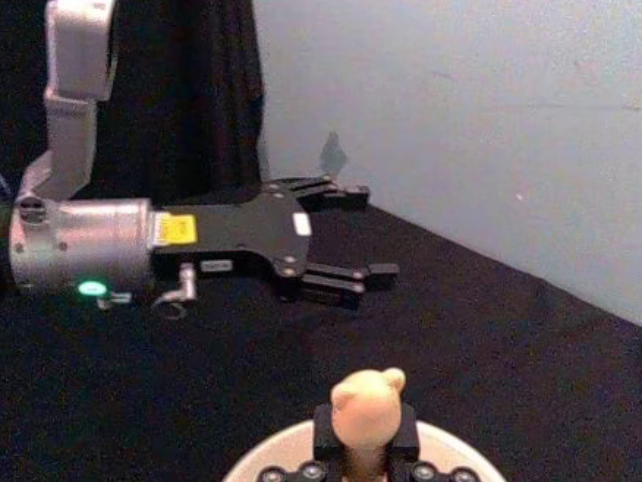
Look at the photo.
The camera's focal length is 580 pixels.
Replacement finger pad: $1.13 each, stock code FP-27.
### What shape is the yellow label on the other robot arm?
Roughly rectangular

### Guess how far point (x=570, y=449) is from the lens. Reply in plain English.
Close to 35.9 centimetres.

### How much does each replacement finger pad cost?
Each replacement finger pad costs $1.13.

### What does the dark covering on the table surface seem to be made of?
It seems to be made of fabric.

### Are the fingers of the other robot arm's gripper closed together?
No, they're open

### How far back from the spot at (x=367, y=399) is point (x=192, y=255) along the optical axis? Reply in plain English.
Point (x=192, y=255) is farther by 21.0 centimetres.

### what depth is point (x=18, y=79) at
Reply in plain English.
Close to 84.3 centimetres.

